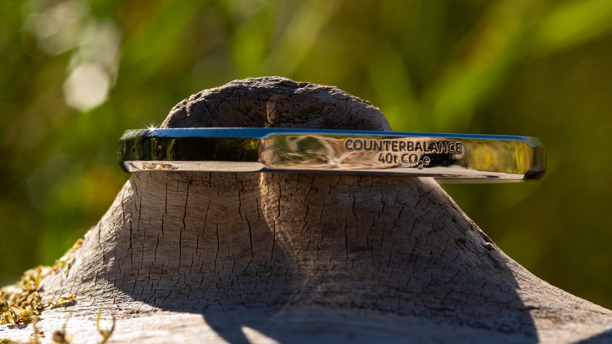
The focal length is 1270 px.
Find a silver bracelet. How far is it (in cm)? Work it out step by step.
Position in the image: (332, 151)
Endpoints: (121, 145), (543, 158)
Size in pixels = √((543 − 121)² + (158 − 145)²) = 422 px
Physical size ≈ 6.7 cm
Depth = focal length × physical size ÷ size in pixels = 1270 × 6.7 ÷ 422 = 20.2 cm
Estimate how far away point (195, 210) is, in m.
0.210
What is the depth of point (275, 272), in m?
0.195
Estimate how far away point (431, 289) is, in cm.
19.0
